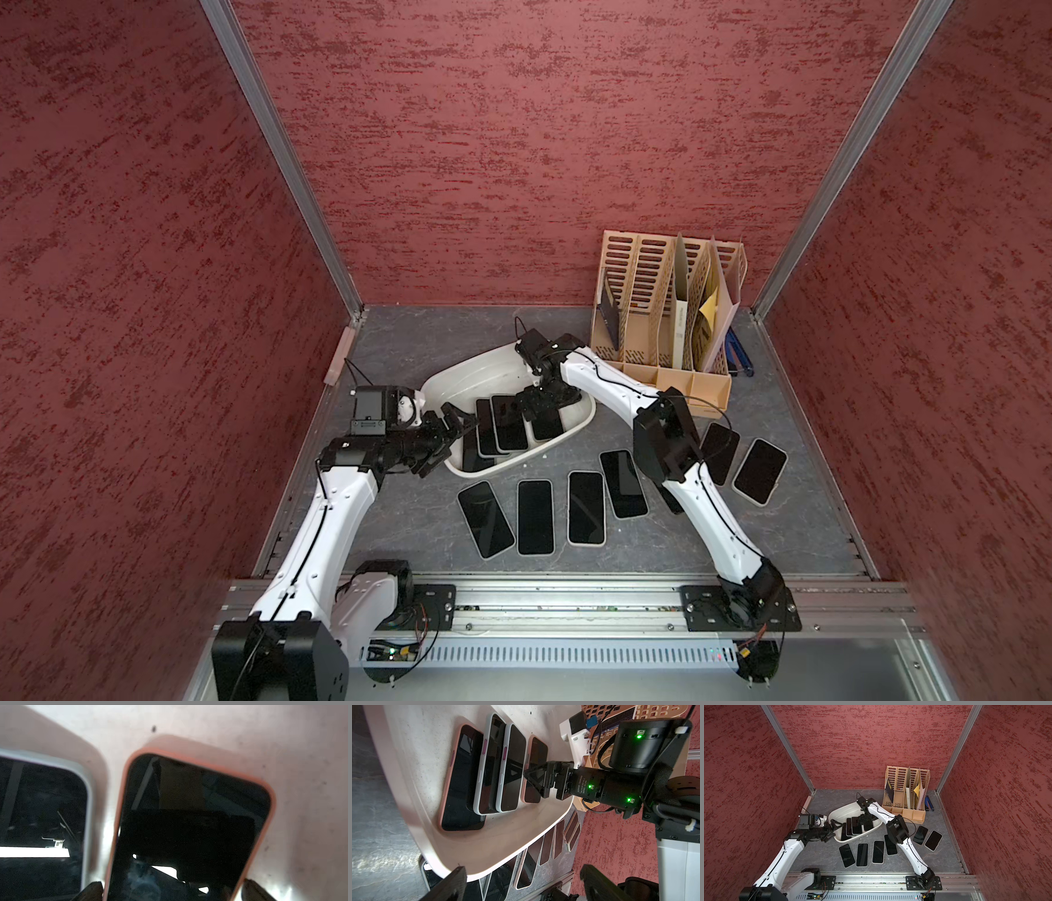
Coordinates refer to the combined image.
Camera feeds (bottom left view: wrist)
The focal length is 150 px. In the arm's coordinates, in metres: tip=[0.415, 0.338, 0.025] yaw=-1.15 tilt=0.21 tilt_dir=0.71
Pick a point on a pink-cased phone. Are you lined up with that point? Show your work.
Pink-cased phone: pixel (179, 835)
Spot straight below the gripper: (171, 891)
Gap right in the image: about 0.004 m
Gap up in the image: about 0.036 m
Image right, in the arm's axes = (cos(yaw), sin(yaw)) = (cos(-1.15), sin(-1.15)) = (0.408, -0.913)
Image up, in the arm's axes = (-sin(yaw), cos(yaw)) = (0.913, 0.408)
Move = gap right * image right + gap up * image up = 0.004 * (0.408, -0.913) + 0.036 * (0.913, 0.408) = (0.035, 0.011) m
Target = tip + move = (0.415, 0.338) + (0.035, 0.011) = (0.450, 0.349) m
Distance to move = sqrt(0.035^2 + 0.011^2) = 0.037 m
Lined up (within 0.02 m)? 0.037 >= 0.02, so no
